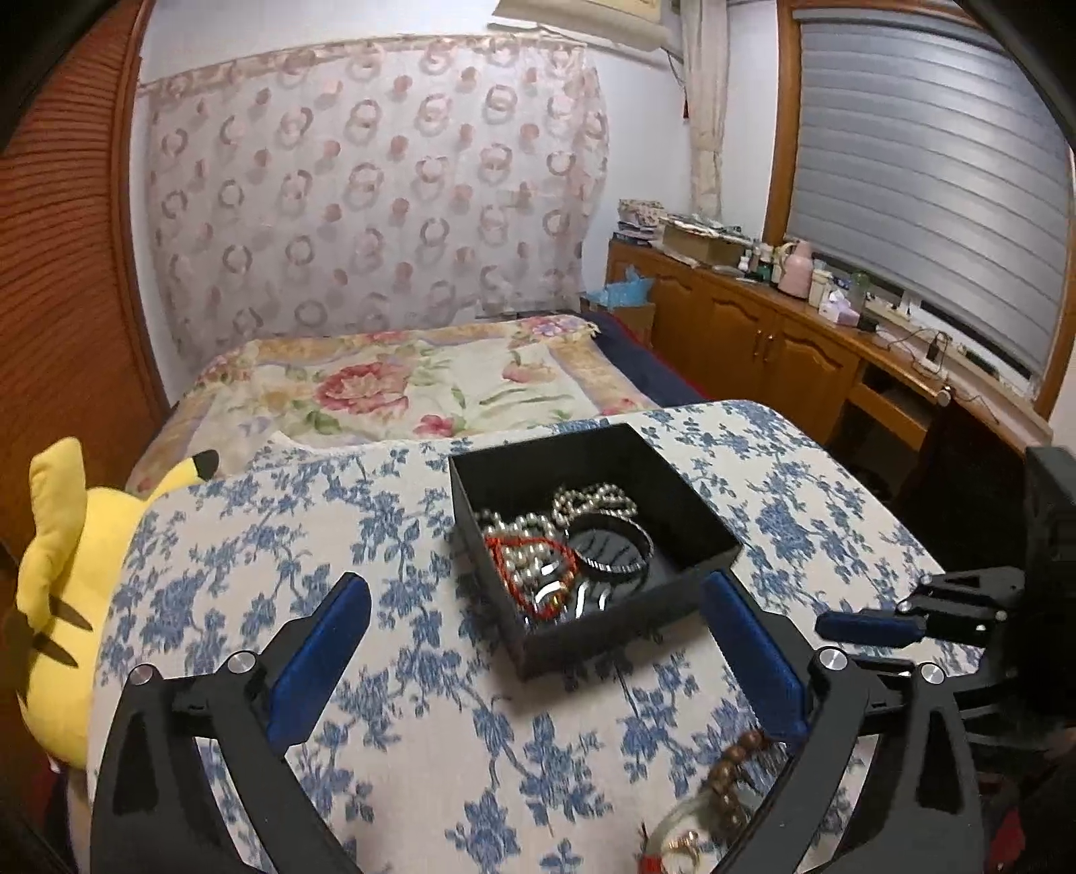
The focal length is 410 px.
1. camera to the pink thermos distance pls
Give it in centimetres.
Along the camera's viewing axis, the pink thermos is 128.4 cm out.
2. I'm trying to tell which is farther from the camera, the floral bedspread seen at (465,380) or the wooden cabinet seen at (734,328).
In terms of distance to the camera, between the floral bedspread seen at (465,380) and the wooden cabinet seen at (734,328) the larger belongs to the wooden cabinet.
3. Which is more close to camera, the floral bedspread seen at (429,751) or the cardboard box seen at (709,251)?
Of the two, the floral bedspread seen at (429,751) and the cardboard box seen at (709,251), the one nearest the camera is the floral bedspread.
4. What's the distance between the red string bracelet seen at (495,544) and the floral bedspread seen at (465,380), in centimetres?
The Euclidean distance from the red string bracelet seen at (495,544) to the floral bedspread seen at (465,380) measures 89.6 cm.
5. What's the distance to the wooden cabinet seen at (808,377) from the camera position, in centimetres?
The estimated depth of the wooden cabinet seen at (808,377) from the camera is 118.1 cm.
